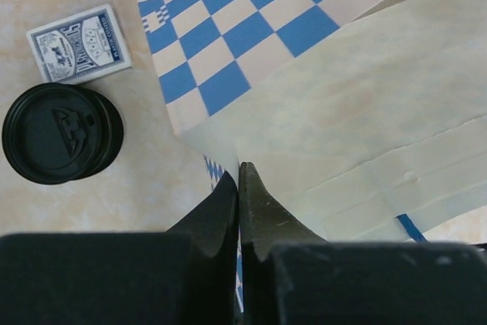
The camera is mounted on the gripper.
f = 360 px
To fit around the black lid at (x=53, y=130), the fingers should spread 89 millimeters.
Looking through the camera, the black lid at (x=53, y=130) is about 335 millimeters away.
